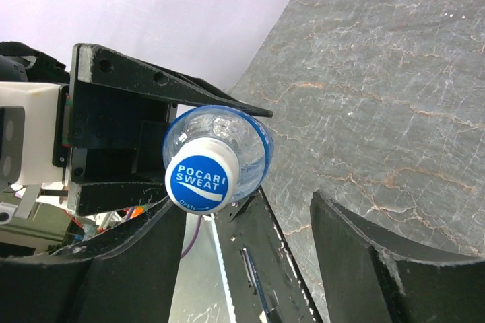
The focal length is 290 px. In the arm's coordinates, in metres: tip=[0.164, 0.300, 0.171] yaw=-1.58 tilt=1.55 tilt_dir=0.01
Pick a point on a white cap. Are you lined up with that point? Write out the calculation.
White cap: pixel (202, 171)
Going straight down, the gripper lands at: (409, 260)
Gap right in the image ≈ 0.013 m, ignoring height (the point only appears left of the landing spot because of the viewpoint)
Gap up in the image ≈ -0.008 m, ignoring height (the point only appears above the landing spot because of the viewpoint)
Image right, in the arm's axes = (cos(yaw), sin(yaw)) = (cos(-1.58), sin(-1.58)) = (-0.009, -1.000)
Image up, in the arm's axes = (-sin(yaw), cos(yaw)) = (1.000, -0.009)
Move = gap right · image right + gap up · image up = 0.013 · (-0.009, -1.000) + (-0.008) · (1.000, -0.009) = (-0.008, -0.013) m
New position = tip + move = (0.164, 0.300) + (-0.008, -0.013) = (0.156, 0.287) m
Distance to move = √((-0.008)² + (-0.013)²) = 0.015 m
Lined up (within 0.02 m)? 0.015 < 0.02, so yes
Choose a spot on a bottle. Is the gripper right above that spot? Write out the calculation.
Bottle: pixel (218, 141)
Going straight down, the gripper lands at: (409, 260)
Gap right in the image ≈ 0.014 m, ignoring height (the point only appears left of the landing spot because of the viewpoint)
Gap up in the image ≈ 0.010 m
Image right, in the arm's axes = (cos(yaw), sin(yaw)) = (cos(-1.58), sin(-1.58)) = (-0.009, -1.000)
Image up, in the arm's axes = (-sin(yaw), cos(yaw)) = (1.000, -0.009)
Move = gap right · image right + gap up · image up = 0.014 · (-0.009, -1.000) + 0.010 · (1.000, -0.009) = (0.010, -0.014) m
New position = tip + move = (0.164, 0.300) + (0.010, -0.014) = (0.174, 0.286) m
Distance to move = √(0.010² + (-0.014)²) = 0.017 m
Lined up (within 0.02 m)? 0.017 < 0.02, so yes
